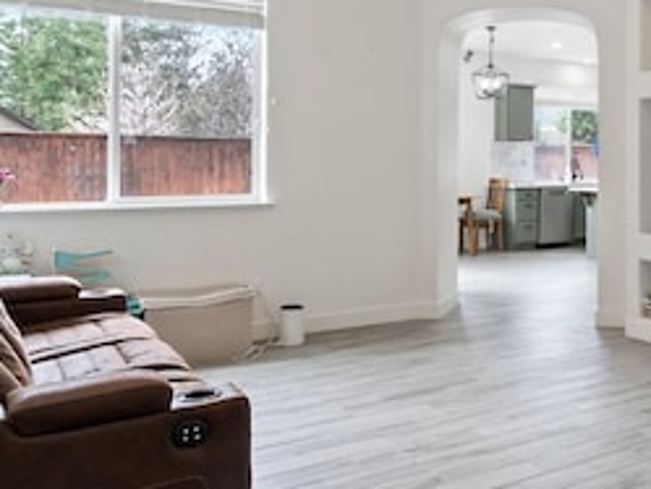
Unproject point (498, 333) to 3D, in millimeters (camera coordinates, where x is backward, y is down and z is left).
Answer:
(-5257, 636, -1236)

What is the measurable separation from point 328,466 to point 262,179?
2669 millimetres

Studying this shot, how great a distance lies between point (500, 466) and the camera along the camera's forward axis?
2.99 m

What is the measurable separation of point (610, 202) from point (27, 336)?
12.2ft

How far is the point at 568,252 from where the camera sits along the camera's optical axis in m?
9.75

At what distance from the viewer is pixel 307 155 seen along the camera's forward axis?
5.48m

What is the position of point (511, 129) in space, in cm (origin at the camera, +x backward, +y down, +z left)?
(-997, -159, -255)

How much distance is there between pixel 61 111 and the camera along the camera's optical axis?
5053 mm

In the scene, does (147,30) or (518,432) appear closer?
(518,432)

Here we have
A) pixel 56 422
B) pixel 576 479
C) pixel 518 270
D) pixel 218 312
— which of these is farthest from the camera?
pixel 518 270

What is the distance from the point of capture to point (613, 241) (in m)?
5.24

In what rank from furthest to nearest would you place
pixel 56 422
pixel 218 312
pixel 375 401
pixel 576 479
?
1. pixel 218 312
2. pixel 375 401
3. pixel 576 479
4. pixel 56 422

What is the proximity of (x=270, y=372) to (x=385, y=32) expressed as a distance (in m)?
2.61

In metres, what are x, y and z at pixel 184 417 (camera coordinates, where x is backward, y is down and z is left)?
(-2.16, 0.44, 0.34)

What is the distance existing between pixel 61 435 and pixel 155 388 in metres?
0.22

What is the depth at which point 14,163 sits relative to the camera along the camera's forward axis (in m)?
4.98

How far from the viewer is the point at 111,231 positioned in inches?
198

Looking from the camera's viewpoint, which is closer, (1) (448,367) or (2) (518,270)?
(1) (448,367)

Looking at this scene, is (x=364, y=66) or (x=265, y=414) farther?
(x=364, y=66)

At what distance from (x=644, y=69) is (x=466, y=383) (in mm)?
2379

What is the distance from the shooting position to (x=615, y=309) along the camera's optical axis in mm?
5215

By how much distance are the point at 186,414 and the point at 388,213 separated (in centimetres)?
376

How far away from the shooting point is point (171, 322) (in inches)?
190
